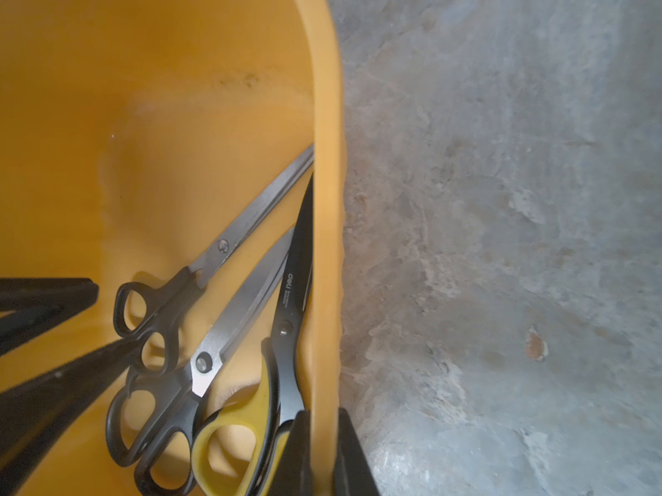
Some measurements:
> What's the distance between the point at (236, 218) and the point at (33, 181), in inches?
Around 4.2 inches, point to point.
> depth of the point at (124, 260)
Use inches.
Estimated at 6.4 inches.
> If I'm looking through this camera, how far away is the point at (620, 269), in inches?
4.1 inches or so.
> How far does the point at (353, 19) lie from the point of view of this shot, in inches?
5.4 inches from the camera.
